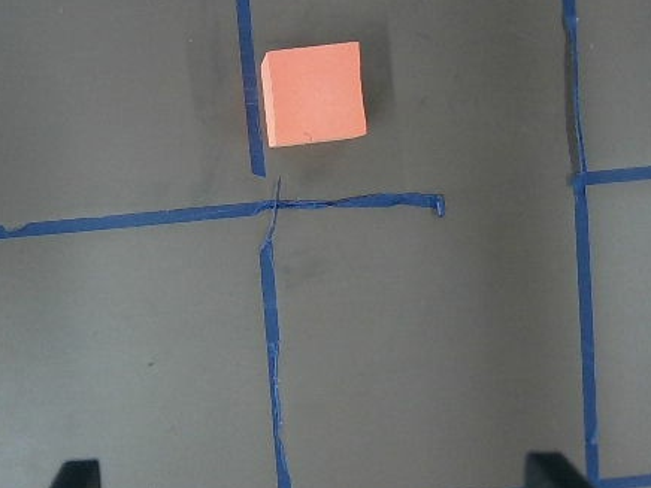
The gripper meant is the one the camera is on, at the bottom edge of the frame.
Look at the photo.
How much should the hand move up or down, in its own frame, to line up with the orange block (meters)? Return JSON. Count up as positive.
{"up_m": 0.118}

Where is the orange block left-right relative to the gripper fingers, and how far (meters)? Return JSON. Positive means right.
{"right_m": 0.021}

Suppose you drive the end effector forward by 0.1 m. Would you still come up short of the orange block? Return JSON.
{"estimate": true}

